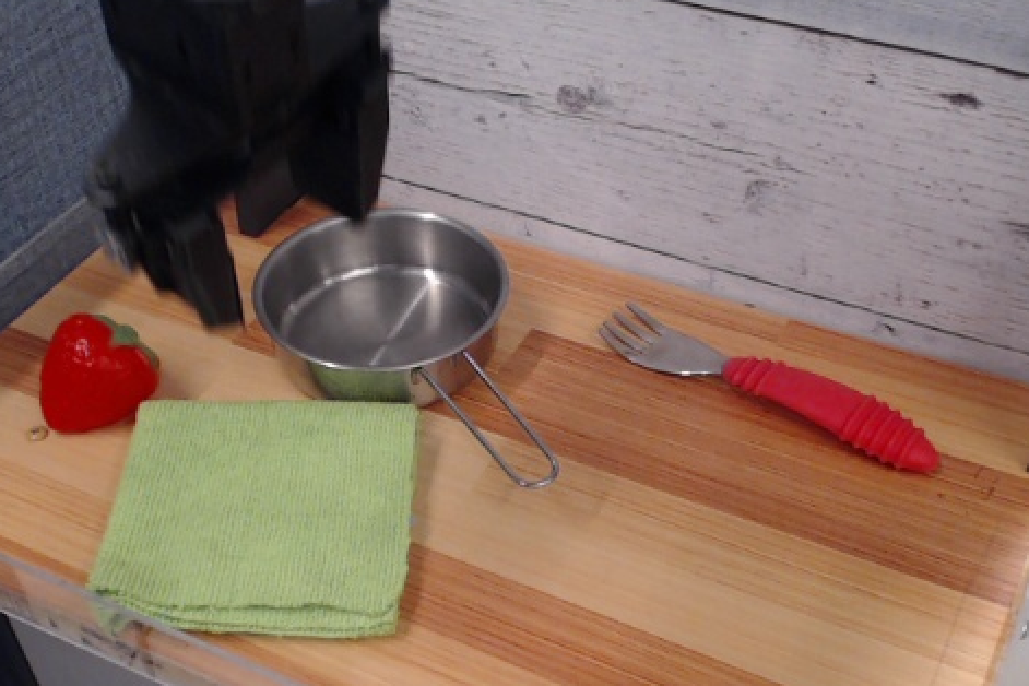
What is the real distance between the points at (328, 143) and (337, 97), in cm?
2.2
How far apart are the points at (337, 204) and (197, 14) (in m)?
0.111
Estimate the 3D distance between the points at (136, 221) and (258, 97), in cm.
4.4
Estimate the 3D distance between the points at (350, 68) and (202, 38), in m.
0.063
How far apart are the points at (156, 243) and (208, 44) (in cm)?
5.5
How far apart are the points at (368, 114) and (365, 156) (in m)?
0.015
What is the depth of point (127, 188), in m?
0.323
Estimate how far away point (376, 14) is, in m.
0.360
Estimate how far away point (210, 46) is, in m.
0.311
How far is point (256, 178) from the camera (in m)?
0.361
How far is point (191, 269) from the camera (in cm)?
34.5
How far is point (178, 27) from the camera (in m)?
0.315
